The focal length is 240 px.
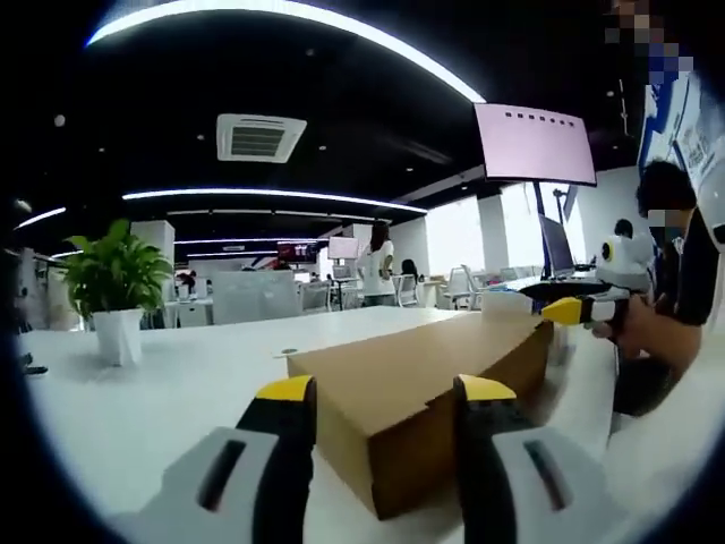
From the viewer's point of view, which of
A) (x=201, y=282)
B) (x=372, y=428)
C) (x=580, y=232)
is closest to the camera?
(x=372, y=428)

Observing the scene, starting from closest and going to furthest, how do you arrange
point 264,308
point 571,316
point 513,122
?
point 571,316 → point 513,122 → point 264,308

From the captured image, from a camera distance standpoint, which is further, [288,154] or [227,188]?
[227,188]

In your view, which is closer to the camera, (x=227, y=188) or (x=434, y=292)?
(x=227, y=188)

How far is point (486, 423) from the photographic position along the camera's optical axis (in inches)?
2.65

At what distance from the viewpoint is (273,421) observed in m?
0.068

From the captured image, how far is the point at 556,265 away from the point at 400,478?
0.921 meters

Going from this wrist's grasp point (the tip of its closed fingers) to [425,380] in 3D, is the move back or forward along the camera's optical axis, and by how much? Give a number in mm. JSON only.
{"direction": "forward", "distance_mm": 26}

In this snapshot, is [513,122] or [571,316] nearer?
[571,316]

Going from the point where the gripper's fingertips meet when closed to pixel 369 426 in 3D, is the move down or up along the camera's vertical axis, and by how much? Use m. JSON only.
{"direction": "down", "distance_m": 0.024}

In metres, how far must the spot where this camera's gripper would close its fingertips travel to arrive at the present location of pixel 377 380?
0.040

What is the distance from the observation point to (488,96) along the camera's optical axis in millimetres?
1835

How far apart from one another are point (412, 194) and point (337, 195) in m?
1.702

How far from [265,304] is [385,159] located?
3165 mm

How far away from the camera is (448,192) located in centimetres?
496.2

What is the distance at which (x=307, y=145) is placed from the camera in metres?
2.749

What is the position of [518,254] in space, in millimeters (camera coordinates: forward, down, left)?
(4029, -394, -2646)

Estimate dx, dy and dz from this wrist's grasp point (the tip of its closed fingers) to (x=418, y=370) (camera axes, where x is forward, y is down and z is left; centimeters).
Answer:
(4.5, 2.2, -3.1)

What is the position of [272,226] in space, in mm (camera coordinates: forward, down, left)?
(5598, -1257, 2790)

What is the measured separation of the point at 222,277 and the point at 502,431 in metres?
1.258

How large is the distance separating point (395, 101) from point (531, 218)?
10.799ft

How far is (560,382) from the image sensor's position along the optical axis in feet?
0.775

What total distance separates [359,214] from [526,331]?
18.929 ft

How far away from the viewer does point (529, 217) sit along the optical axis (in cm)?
382.0

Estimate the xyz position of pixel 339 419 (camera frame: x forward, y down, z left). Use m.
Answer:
(0.116, 0.083, 0.024)

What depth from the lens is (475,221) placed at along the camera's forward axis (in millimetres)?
4786

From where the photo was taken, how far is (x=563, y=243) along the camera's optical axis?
33.11 inches
